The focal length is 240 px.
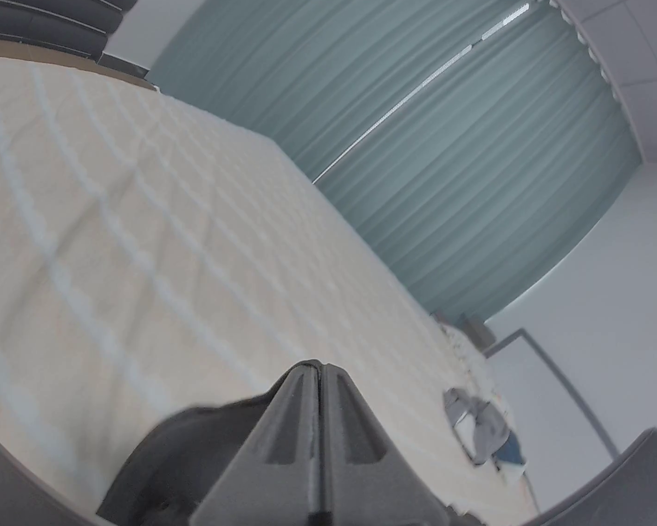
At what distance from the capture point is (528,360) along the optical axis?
3.929ft

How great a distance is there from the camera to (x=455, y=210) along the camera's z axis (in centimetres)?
147.6

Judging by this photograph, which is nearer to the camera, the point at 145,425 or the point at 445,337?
the point at 145,425

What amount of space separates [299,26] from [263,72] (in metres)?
0.399

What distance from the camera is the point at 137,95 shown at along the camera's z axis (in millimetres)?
338

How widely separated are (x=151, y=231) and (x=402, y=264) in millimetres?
1599

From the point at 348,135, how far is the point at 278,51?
75.1 centimetres

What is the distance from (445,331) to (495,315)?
26.16 inches

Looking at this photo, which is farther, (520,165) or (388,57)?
(520,165)

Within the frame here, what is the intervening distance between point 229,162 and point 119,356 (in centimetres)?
49.8

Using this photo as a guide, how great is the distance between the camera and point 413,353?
2.205 ft

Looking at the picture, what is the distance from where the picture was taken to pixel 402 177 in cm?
144.3

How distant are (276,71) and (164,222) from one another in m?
1.579

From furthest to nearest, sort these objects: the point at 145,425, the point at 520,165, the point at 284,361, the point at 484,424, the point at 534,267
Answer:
the point at 534,267 > the point at 520,165 > the point at 484,424 > the point at 284,361 > the point at 145,425

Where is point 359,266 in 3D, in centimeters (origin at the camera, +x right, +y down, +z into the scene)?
(10.4, 1.4, 82.0)

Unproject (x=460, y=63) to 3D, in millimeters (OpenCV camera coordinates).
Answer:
(861, -1242, 1120)

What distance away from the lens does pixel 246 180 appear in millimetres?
521

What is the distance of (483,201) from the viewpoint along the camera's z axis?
1429 millimetres

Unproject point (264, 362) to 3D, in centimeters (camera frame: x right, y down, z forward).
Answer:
(-6.7, 10.6, 24.4)

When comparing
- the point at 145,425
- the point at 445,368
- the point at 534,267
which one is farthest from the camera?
the point at 534,267

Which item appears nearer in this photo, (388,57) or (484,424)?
(484,424)

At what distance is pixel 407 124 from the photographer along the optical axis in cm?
131.9

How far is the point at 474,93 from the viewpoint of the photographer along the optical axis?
1180 millimetres
